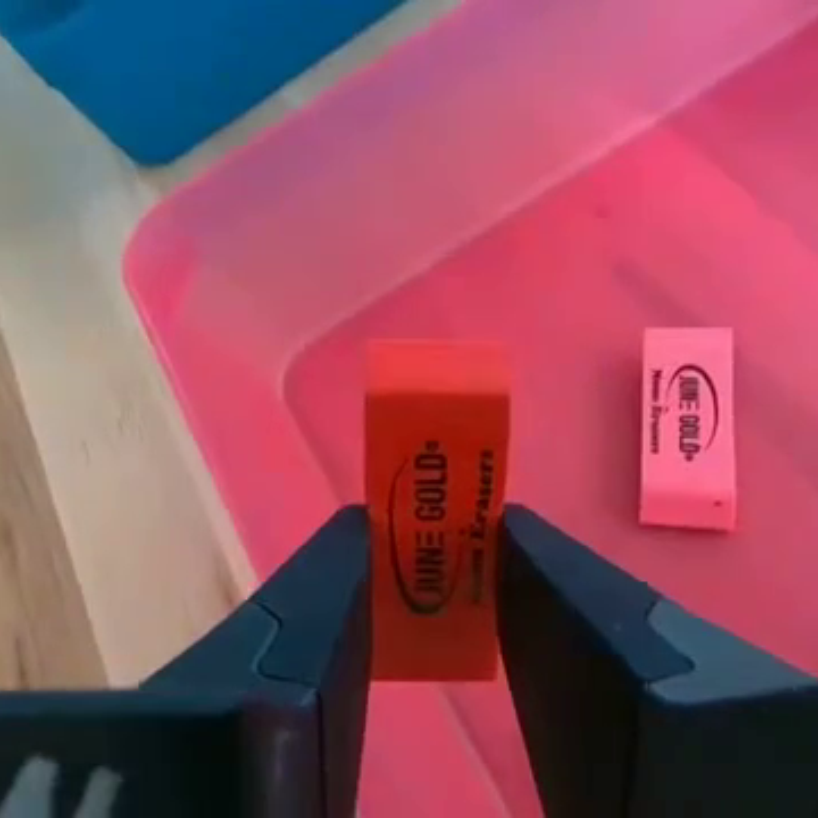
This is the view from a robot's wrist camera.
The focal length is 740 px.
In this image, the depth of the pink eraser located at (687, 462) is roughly seven inches.
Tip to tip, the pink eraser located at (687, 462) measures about two inches.
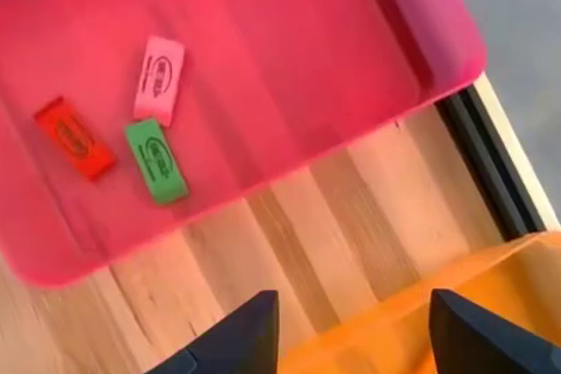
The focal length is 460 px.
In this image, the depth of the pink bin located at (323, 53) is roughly twelve inches.
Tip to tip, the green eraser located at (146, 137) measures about two inches.
